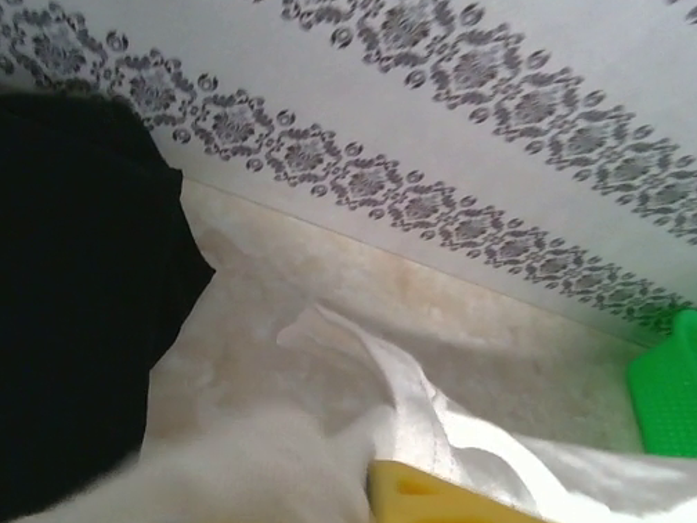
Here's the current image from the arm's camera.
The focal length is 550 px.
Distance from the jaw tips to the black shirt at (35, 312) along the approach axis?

17.0 centimetres

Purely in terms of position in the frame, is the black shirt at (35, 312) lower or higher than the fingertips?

higher

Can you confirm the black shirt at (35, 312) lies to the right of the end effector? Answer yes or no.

no

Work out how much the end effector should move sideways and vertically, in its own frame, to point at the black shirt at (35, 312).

16.5 centimetres to the left, 5.9 centimetres down

